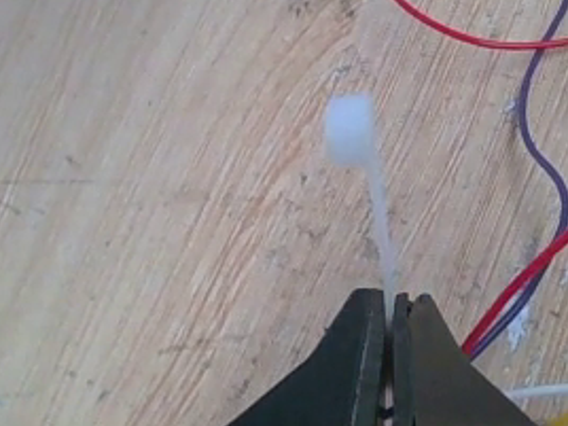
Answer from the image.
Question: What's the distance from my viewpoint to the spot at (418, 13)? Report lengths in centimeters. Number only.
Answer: 23.3

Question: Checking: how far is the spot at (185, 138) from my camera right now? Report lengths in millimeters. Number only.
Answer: 278

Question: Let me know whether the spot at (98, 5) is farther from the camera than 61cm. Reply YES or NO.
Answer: NO.

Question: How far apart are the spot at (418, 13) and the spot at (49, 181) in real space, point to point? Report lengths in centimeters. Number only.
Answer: 15.2

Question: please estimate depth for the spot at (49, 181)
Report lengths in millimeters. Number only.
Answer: 312

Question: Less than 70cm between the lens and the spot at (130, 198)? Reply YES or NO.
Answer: YES.

